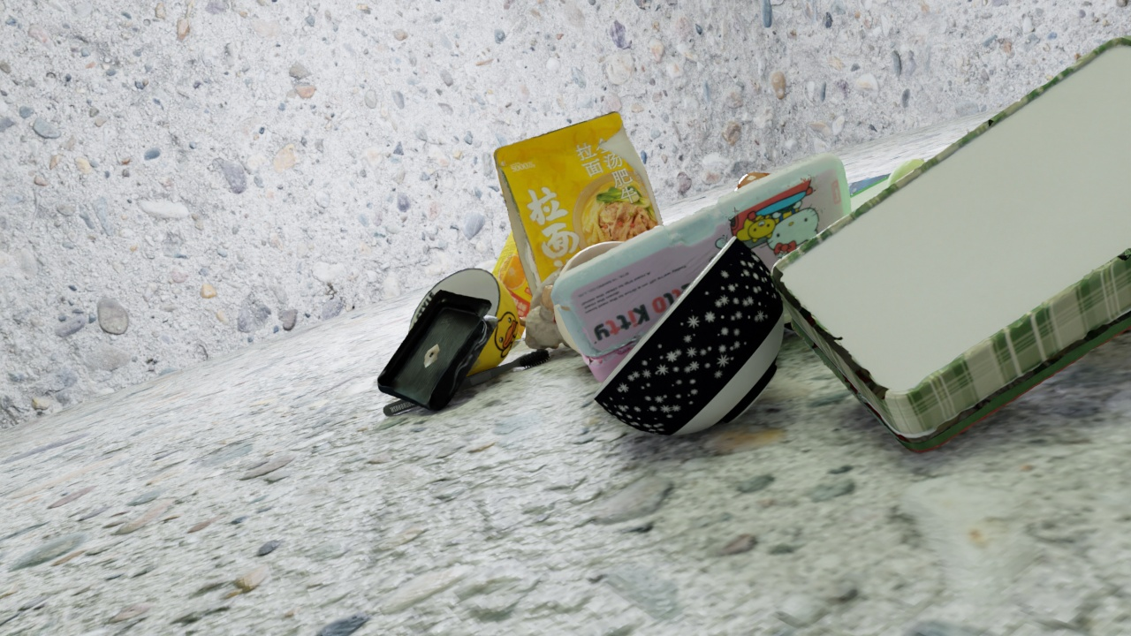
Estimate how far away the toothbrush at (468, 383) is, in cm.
77.4
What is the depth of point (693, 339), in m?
0.419
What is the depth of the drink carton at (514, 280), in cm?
98.5
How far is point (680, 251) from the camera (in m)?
0.513
